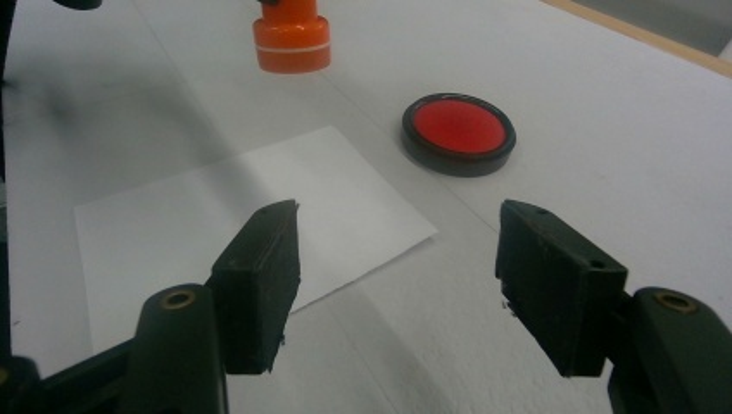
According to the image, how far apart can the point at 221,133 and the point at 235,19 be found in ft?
0.549

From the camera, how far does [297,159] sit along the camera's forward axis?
8.51 inches

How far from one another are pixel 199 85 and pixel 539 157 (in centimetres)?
23.3

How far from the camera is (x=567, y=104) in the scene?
27.3cm

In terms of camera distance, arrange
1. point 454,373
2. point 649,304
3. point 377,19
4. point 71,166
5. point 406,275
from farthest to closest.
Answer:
point 377,19
point 71,166
point 406,275
point 454,373
point 649,304

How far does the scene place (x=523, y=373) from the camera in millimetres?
142

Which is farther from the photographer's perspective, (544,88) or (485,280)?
(544,88)

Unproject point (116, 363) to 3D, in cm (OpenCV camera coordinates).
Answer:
(-4.0, 2.6, 6.1)

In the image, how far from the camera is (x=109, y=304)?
15.2cm

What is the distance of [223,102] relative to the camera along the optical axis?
0.251 m

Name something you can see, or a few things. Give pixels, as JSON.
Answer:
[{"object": "stamp", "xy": [292, 40]}, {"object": "sheet", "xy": [251, 214]}]

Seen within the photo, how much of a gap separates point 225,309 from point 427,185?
0.155 meters

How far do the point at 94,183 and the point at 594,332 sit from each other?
228 mm

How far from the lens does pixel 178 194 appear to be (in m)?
0.195

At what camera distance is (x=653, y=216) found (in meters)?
0.201

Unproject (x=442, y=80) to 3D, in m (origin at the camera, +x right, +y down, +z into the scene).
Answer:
(0.059, -0.097, 0.287)

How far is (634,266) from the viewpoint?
17.8 cm

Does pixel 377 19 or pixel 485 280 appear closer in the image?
pixel 485 280
